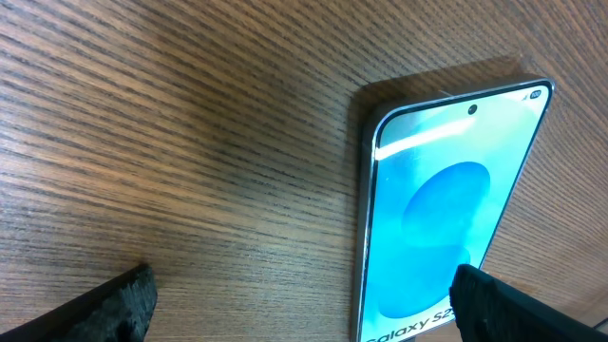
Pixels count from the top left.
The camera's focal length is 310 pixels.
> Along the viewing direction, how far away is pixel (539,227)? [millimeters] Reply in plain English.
From the lens, pixel (539,227) is about 179mm away.
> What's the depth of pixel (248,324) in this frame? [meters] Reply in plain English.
Pixel (248,324) sits 0.128m from the camera.
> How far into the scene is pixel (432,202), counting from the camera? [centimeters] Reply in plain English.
The camera is separated from pixel (432,202) by 11.5cm.
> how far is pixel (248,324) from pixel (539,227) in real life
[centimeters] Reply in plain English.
A string stretched from pixel (539,227) to pixel (248,324) would measure 17.2cm.
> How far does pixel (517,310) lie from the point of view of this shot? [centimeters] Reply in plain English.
From the viewpoint of this photo, pixel (517,310) is 6.7cm away.
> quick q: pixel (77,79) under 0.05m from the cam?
No.
